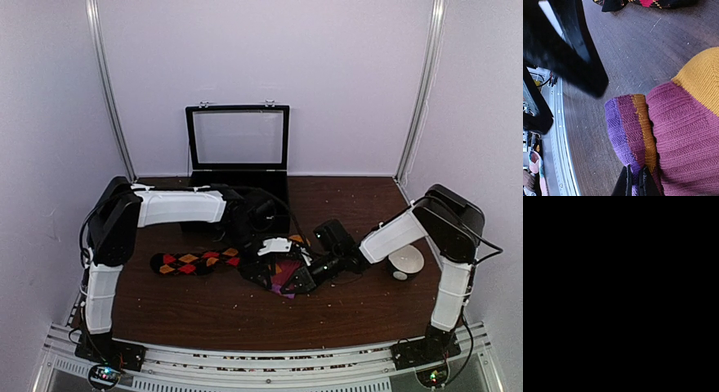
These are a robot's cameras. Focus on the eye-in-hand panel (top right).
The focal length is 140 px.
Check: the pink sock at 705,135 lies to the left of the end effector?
no

